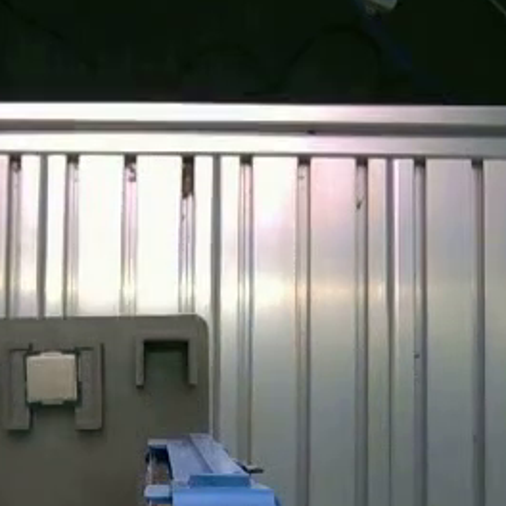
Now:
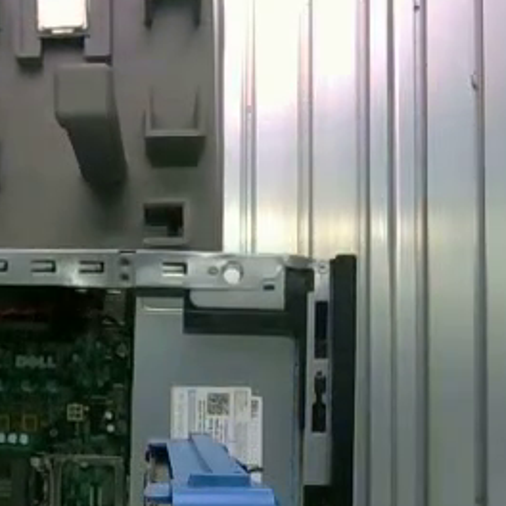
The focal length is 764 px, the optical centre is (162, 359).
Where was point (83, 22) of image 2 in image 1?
[73, 393]
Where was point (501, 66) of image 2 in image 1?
[502, 425]
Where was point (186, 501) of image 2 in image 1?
on the gripper
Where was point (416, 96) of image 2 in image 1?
[415, 457]
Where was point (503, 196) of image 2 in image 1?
out of view
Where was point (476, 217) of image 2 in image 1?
out of view
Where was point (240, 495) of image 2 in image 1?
on the gripper
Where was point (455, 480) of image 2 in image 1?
out of view
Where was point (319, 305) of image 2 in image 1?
out of view
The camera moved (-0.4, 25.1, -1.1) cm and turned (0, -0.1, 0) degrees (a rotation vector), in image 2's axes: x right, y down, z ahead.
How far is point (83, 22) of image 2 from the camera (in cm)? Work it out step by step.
Match in image 1: (73, 393)
Lens distortion: small
With the camera's turn undone = (73, 393) rotated by (0, 0.1, 0) degrees = (74, 393)
Shift in y = 393 - 22 = 371 px
Pixels from centre = 393 - 359 = 34 px
Depth = (focal length × move down - pixels from centre × move ahead) / shift = (764 × 25.1 - 34 × (-1.1)) / 371 = (19176.4 - (-37.4)) / 371 = 19213.8 / 371 = 51.8 cm
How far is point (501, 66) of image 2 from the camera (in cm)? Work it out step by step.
Match in image 1: (502, 425)
Lens distortion: small
With the camera's turn undone = (502, 425) rotated by (0, 0.1, 0) degrees = (504, 425)
Shift in y = 425 - 66 = 359 px
Pixels from centre = 425 - 359 = 66 px
Depth = (focal length × move down - pixels from centre × move ahead) / shift = (764 × 25.1 - 66 × (-1.1)) / 359 = (19176.4 - (-72.6)) / 359 = 19249 / 359 = 53.6 cm
